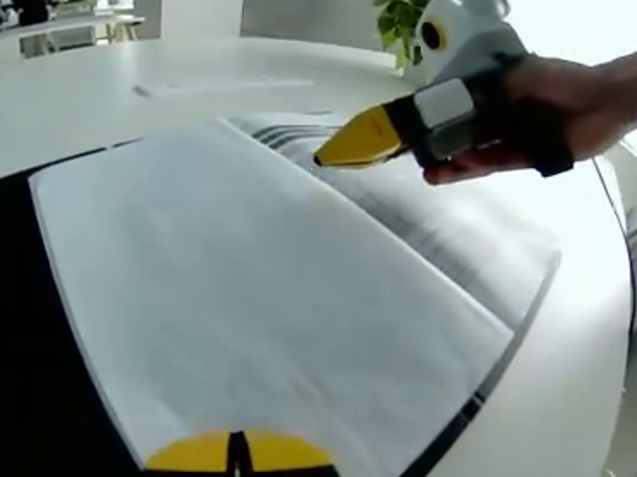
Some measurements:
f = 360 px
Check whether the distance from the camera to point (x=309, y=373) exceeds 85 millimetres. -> yes
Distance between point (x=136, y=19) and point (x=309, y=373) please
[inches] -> ~99 inches
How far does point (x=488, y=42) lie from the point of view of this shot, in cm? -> I'd say 20 centimetres.
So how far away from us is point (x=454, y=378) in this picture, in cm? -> Somewhere near 15 centimetres.
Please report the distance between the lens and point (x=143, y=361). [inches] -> It's roughly 5 inches from the lens.
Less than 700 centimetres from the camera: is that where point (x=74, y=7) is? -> yes
